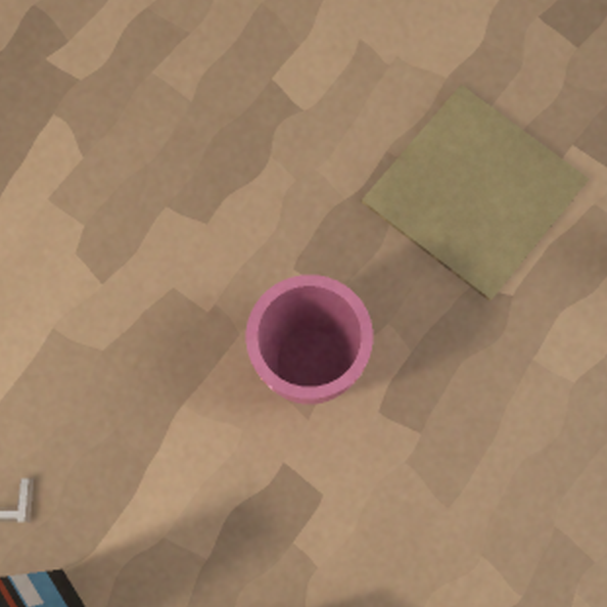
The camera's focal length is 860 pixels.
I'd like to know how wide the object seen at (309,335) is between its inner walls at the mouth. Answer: Around 3.8 cm.
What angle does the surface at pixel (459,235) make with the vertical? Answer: Around 90°.
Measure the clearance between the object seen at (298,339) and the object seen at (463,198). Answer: Around 5.1 cm.
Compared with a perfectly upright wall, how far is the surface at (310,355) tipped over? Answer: Around 90°.
